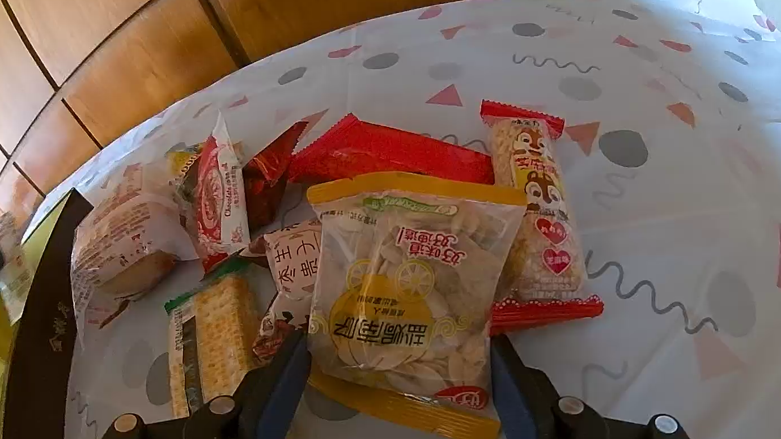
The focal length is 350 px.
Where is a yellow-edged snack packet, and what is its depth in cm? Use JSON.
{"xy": [413, 250], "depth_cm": 11.5}
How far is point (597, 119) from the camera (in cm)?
17.5
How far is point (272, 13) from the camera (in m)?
0.35
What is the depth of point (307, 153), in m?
0.20
